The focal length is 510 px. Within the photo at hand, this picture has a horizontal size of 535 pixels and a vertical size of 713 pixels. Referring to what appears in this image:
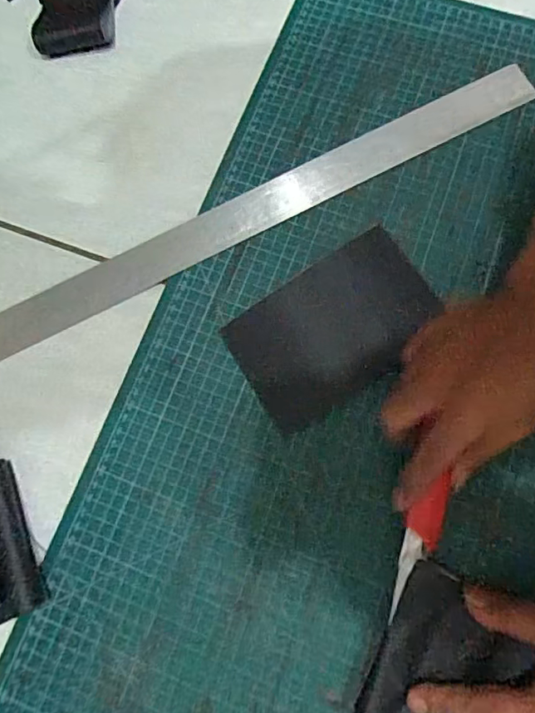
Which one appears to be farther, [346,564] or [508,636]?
[346,564]

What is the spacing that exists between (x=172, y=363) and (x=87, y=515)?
4.78 inches

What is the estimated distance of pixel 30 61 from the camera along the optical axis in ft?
1.533

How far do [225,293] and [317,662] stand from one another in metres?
0.264

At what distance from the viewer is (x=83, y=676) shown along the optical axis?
0.397 metres

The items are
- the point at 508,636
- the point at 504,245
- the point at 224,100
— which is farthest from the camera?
the point at 224,100

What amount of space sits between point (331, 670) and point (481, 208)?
34.8 cm

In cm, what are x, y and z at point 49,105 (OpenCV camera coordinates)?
(-19.9, -23.1, 46.0)

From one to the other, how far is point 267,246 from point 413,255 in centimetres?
11.9

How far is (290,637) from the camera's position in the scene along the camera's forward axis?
38.3cm

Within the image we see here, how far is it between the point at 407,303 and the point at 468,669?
0.240 meters

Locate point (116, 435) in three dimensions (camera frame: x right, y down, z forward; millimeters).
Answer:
(-112, 55, 415)

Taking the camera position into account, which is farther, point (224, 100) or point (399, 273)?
point (224, 100)

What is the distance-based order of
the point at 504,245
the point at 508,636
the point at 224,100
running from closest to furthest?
the point at 508,636, the point at 504,245, the point at 224,100

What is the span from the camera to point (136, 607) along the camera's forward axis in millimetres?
398

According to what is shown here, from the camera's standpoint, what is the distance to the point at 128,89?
0.452m

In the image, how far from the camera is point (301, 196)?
16.31 inches

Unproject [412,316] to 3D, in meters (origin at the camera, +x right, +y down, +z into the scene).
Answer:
(0.114, -0.033, 0.394)

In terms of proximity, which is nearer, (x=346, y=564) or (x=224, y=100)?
(x=346, y=564)

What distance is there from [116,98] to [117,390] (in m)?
0.262

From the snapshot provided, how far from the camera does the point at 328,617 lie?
0.380 m

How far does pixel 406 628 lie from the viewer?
14.41 inches

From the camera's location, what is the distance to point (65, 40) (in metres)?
0.459
